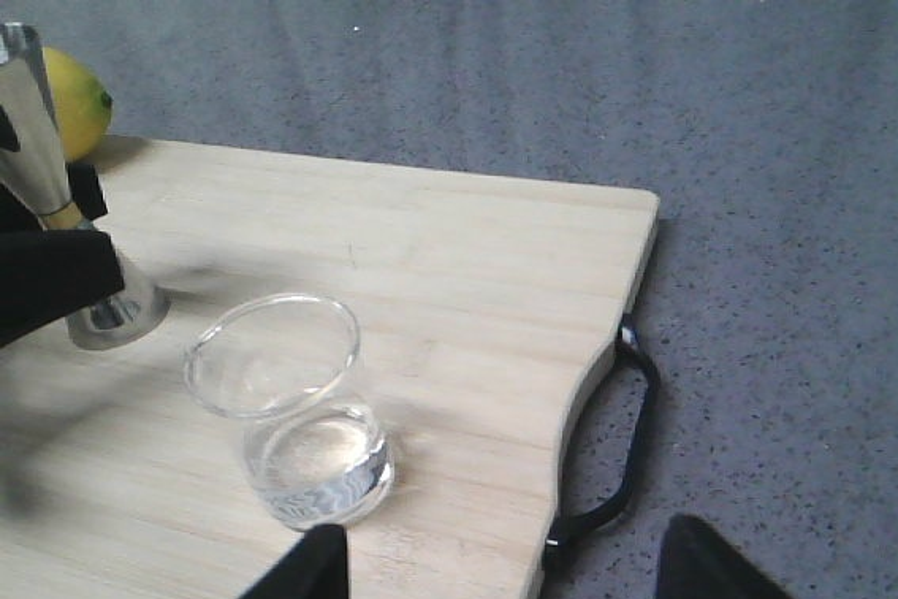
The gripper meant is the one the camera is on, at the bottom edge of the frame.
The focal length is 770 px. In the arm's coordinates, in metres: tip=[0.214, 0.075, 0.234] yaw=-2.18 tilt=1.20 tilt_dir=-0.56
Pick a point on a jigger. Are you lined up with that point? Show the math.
Jigger: pixel (34, 170)
Spot straight below the gripper: below the image
Offset right in the image ≈ -0.165 m
Offset up in the image ≈ 0.184 m
Image right, in the arm's axes = (cos(yaw), sin(yaw)) = (cos(-2.18), sin(-2.18)) = (-0.572, -0.820)
Image up, in the arm's axes = (-sin(yaw), cos(yaw)) = (0.820, -0.572)
Move = offset right * image right + offset up * image up = -0.165 * (-0.572, -0.820) + 0.184 * (0.820, -0.572) = (0.245, 0.030) m
New position = tip + move = (0.214, 0.075) + (0.245, 0.030) = (0.459, 0.105) m
Distance to move = sqrt(0.245^2 + 0.030^2) = 0.247 m
Lined up (within 0.02 m)? 0.247 >= 0.02, so no
